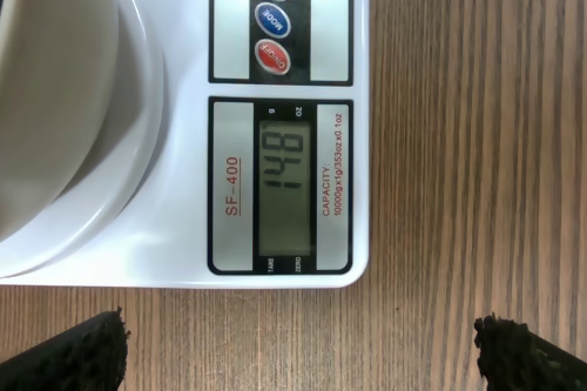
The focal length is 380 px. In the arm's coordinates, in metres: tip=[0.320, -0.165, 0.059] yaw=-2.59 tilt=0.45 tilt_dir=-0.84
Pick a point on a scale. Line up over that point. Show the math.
Scale: pixel (289, 281)
Where the gripper would land: (321, 285)
Error right in the picture ≈ -0.013 m
Error up in the picture ≈ 0.002 m
Picture right, in the arm's axes = (cos(yaw), sin(yaw)) = (cos(-2.59), sin(-2.59)) = (-0.852, -0.524)
Picture up, in the arm's axes = (-sin(yaw), cos(yaw)) = (0.524, -0.852)
Move = error right · picture right + error up · picture up = -0.013 · (-0.852, -0.524) + 0.002 · (0.524, -0.852) = (0.012, 0.005) m
Target = tip + move = (0.320, -0.165) + (0.012, 0.005) = (0.332, -0.160) m
Distance to move = √(0.012² + 0.005²) = 0.013 m
Lined up already (within 0.02 m)? 0.013 < 0.02, so yes
